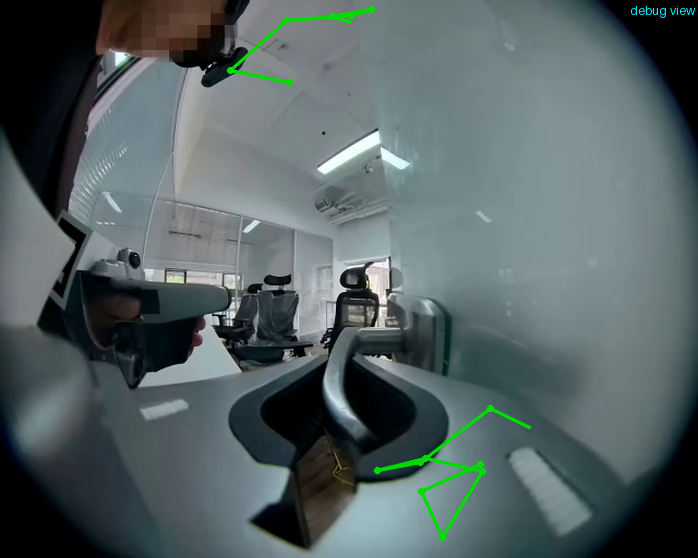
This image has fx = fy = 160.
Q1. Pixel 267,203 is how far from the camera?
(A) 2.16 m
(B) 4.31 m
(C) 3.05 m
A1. (C)

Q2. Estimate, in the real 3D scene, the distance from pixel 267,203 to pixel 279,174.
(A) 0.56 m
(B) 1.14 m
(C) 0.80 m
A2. (C)

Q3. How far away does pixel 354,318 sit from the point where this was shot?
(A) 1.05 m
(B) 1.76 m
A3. (A)

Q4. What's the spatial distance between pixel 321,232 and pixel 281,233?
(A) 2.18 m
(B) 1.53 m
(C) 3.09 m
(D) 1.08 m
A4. (D)

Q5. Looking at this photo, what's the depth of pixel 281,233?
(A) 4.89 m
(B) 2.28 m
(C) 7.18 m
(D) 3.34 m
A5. (D)

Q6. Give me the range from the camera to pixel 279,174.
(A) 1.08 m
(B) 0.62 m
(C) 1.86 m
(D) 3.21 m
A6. (D)

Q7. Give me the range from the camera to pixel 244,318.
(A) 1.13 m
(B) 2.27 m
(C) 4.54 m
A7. (B)

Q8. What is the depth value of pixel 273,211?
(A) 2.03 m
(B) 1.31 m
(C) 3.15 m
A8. (C)

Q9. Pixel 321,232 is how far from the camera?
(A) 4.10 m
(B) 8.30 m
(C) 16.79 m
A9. (A)

